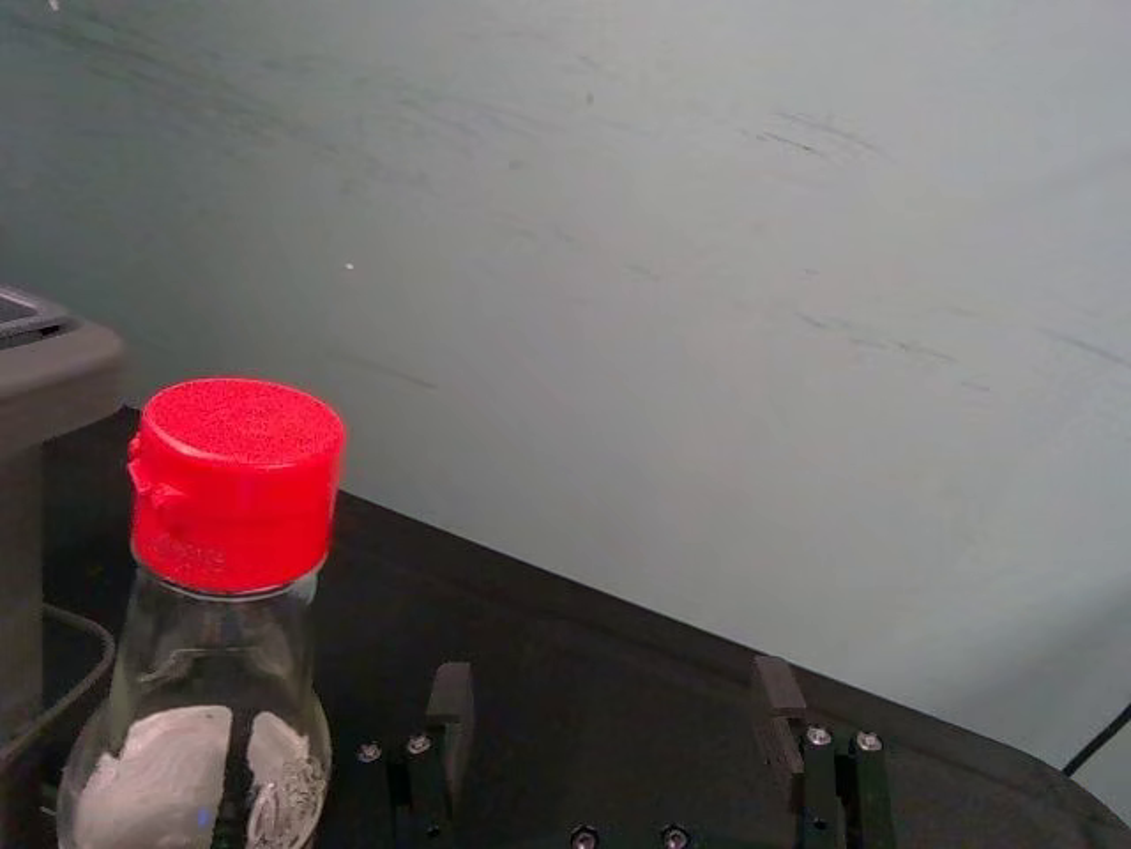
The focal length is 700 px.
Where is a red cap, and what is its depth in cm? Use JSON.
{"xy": [234, 458], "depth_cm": 9.5}
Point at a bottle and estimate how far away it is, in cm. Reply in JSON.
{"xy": [202, 752], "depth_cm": 11.9}
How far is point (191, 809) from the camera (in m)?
0.118
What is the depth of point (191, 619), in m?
0.109
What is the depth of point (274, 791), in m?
0.127
